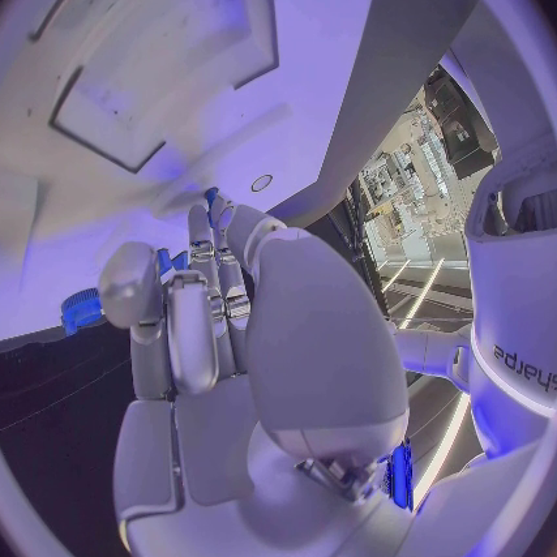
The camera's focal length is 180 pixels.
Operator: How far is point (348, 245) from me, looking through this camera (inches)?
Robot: 28 inches.
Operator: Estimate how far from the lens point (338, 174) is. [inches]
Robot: 11 inches.
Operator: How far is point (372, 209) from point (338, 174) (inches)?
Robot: 127 inches.
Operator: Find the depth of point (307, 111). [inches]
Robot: 4 inches.
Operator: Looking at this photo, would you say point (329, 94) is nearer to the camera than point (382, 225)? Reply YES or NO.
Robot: YES.
